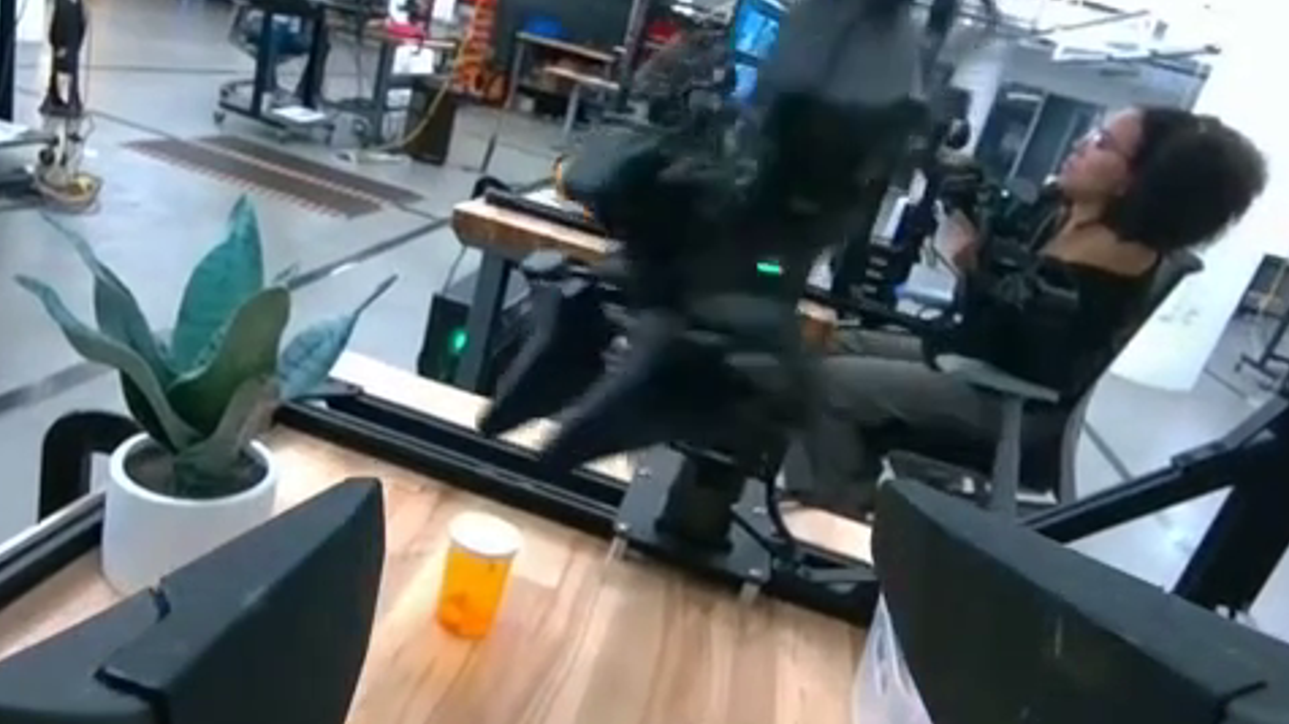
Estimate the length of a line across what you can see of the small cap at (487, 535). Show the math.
Physical size ≈ 4.7 cm
Endpoints: (451, 524), (518, 546)
Size in the image = √((518 - 451)² + (546 - 524)²) = 71 px
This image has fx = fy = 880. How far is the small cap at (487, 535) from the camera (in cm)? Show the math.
Depth = focal length × physical size / size in the image = 880 × 4.7 / 71 = 58.3 cm
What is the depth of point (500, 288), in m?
1.985
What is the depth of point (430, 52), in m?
5.037
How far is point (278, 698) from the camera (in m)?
0.076
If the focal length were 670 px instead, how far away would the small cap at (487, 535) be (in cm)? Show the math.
Depth = focal length × physical size / size in the image = 670 × 4.7 / 71 = 44.4 cm
